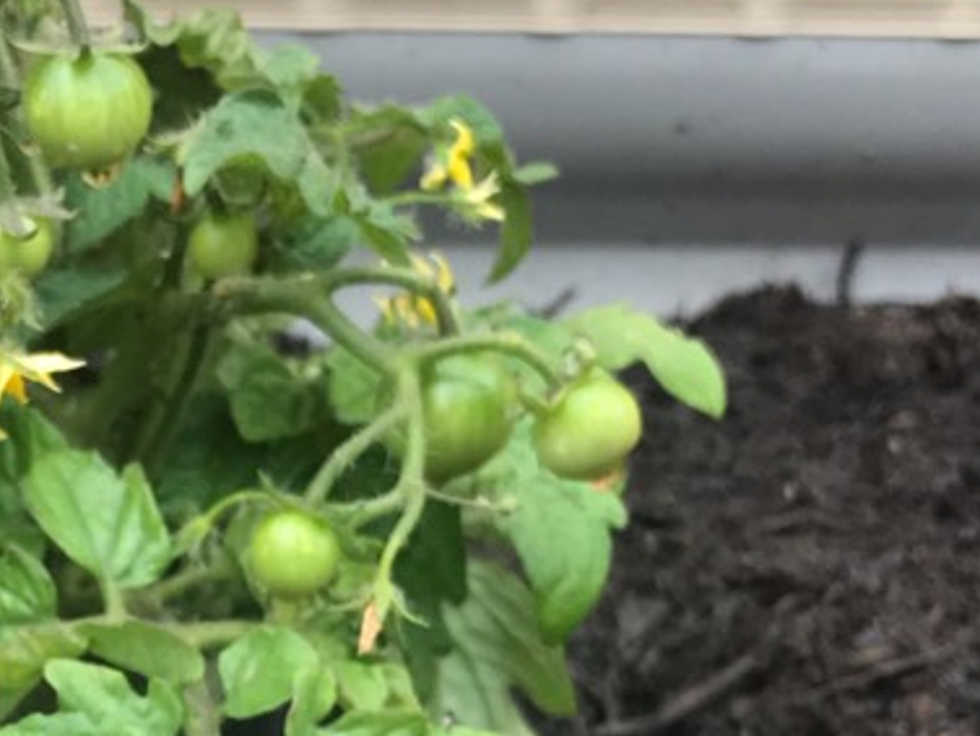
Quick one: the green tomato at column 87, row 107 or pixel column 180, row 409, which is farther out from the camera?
pixel column 180, row 409
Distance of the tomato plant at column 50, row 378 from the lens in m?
0.326
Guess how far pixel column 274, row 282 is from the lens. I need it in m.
0.358
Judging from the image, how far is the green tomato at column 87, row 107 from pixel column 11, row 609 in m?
0.063
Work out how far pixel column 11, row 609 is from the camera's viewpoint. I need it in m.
0.346
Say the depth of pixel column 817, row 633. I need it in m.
0.441
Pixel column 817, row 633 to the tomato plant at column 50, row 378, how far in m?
0.160
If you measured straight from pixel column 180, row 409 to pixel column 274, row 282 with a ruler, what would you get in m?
0.031
